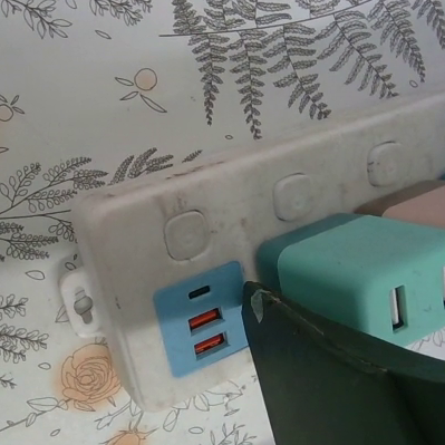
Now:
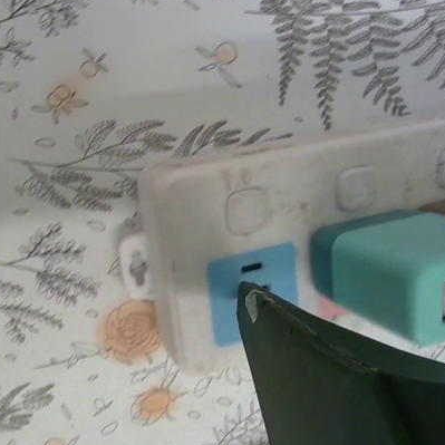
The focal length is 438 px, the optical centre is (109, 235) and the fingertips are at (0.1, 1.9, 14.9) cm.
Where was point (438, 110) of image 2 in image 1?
[361, 111]
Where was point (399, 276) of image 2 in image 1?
[347, 288]
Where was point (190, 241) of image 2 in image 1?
[131, 273]
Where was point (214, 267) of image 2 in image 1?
[160, 296]
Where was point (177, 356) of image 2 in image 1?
[135, 395]
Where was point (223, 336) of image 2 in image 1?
[180, 367]
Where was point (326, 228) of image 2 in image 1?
[269, 242]
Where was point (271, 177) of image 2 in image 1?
[207, 197]
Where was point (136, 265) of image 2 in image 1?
[82, 309]
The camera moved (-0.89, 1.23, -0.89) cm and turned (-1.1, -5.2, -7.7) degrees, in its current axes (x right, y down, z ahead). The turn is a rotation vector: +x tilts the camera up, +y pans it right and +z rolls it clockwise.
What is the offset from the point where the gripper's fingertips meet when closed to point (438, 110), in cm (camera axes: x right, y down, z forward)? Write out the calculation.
Match in image 1: (361, 111)
Lens distortion: small
Without the rotation = (361, 111) rotated by (1.1, 5.2, 7.7) degrees = (435, 134)
Disparity in y = 134 - 110 = 24 px
Pixels from centre = 134 - 235 = -101 px
Depth = (focal length * move down - pixels from centre * move ahead) / disparity = (438 * 1.23 - (-101) * (-0.89)) / 24 = (538.74 - 89.89) / 24 = 448.85 / 24 = 18.7 cm
Right of the camera ≈ 14.3 cm
Down from the camera ≈ -5.4 cm
From the fingertips = (right, down, depth) - fingertips = (14.3, -5.4, 18.7) - (0.1, 1.9, 14.9) = (14.2, -7.3, 3.8) cm
Would the fingertips close on that exact spot? no
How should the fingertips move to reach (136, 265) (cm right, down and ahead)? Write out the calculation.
Match in image 1: (82, 309)
Lens distortion: small
Without the rotation = (82, 309) rotated by (1.1, 5.2, 7.7) degrees = (113, 299)
Disparity in y = 299 - 265 = 34 px
Pixels from centre = 299 - 235 = 64 px
Depth = (focal length * move down - pixels from centre * move ahead) / disparity = (438 * 1.23 - 64 * (-0.89)) / 34 = (538.74 - (-56.96)) / 34 = 595.7 / 34 = 17.5 cm
Right of the camera = (x - centre x) * depth / focal length = (136 - 109) * 17.5 / 438 = 1.1 cm
Down from the camera = (y - centre y) * depth / focal length = (265 - 235) * 17.5 / 438 = 1.2 cm
From the fingertips = (right, down, depth) - fingertips = (1.1, 1.2, 17.5) - (0.1, 1.9, 14.9) = (1.0, -0.7, 2.6) cm
Would the fingertips close on that exact spot? no
